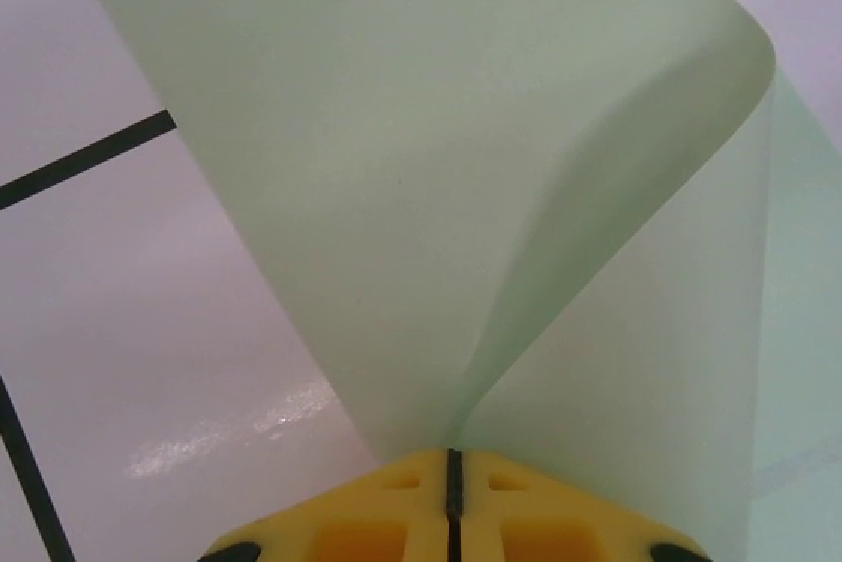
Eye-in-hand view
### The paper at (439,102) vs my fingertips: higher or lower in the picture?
Higher

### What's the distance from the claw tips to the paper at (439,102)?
Approx. 0.063 metres

